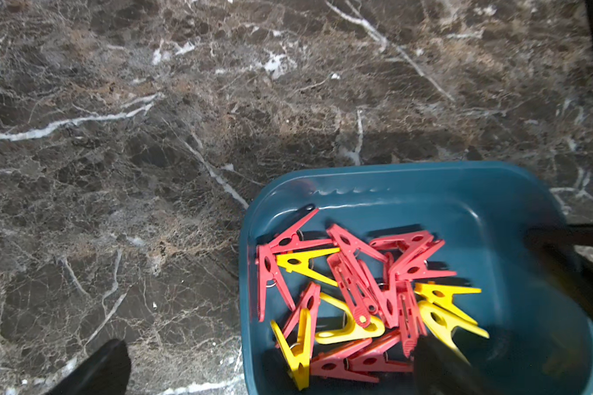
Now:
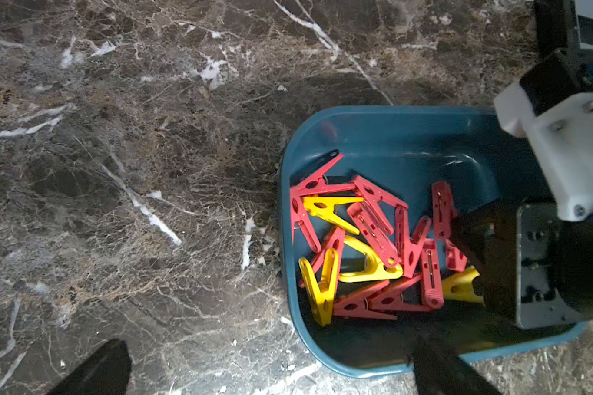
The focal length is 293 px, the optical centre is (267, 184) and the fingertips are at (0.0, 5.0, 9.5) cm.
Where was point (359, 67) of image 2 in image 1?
[407, 56]
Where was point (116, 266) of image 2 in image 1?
[197, 226]
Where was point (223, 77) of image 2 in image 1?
[283, 69]
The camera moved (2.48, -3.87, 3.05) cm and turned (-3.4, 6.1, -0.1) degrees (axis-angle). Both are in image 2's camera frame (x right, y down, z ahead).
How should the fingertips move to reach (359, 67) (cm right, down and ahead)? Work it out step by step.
Same point in image 1: (407, 56)
Lens distortion: small, but non-square pixels can throw off triangulation
Depth by eye ≈ 29.2 cm
Right of the camera ≈ 9.3 cm
Down from the camera ≈ -11.0 cm
From the fingertips = (right, down, depth) − fingertips = (9.3, -11.0, 29.2) − (0.0, 5.0, 9.5) = (9.3, -16.0, 19.7) cm
Between the fingers? no
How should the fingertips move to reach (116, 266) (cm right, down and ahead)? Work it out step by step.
Same point in image 1: (197, 226)
Lens distortion: small
Without the rotation = (197, 226) rotated by (3.4, -6.1, 0.1) degrees = (164, 209)
Shift in y = 209 − 266 = -57 px
Pixels from centre = 209 − 184 = 25 px
Depth = (focal length × move down − pixels from centre × move ahead) ÷ shift = (293 × (-3.87) − 25 × 3.05) ÷ (-57) = (-1133.91 − 76.25) ÷ (-57) = -1210.16 ÷ (-57) = 21.2 cm
Right of the camera ≈ -10.9 cm
Down from the camera ≈ 5.6 cm
From the fingertips = (right, down, depth) − fingertips = (-10.9, 5.6, 21.2) − (0.0, 5.0, 9.5) = (-10.9, 0.6, 11.7) cm
Between the fingers? no
